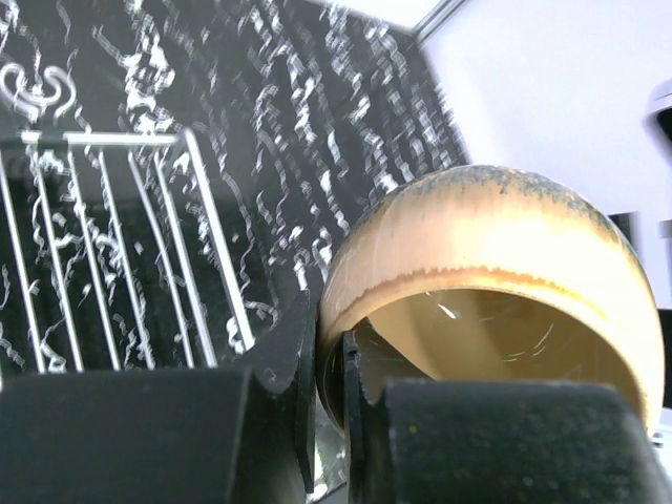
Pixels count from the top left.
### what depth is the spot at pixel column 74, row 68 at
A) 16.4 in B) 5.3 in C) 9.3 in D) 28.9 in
A

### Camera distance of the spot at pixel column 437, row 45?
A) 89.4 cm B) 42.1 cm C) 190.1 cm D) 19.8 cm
A

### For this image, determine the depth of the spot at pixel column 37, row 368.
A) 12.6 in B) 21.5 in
A

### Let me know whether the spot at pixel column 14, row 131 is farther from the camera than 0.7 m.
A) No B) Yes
A

